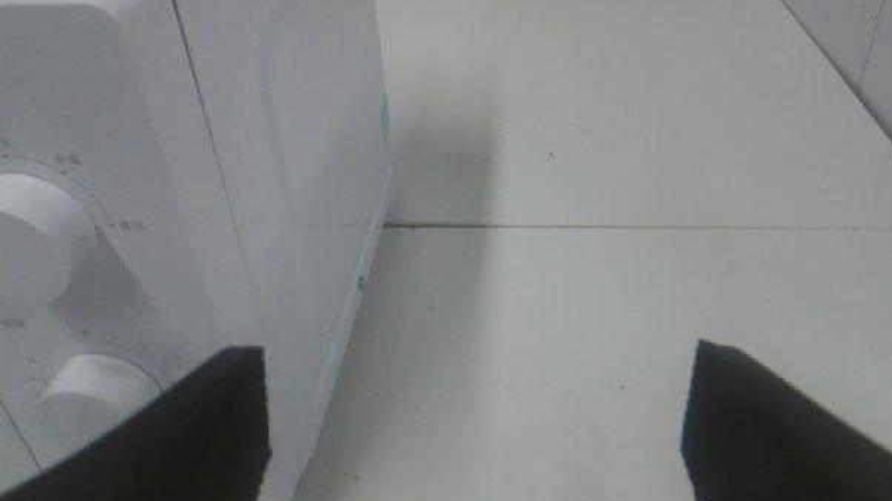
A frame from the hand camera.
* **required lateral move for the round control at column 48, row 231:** Left
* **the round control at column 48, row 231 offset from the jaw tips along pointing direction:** 3.9 in
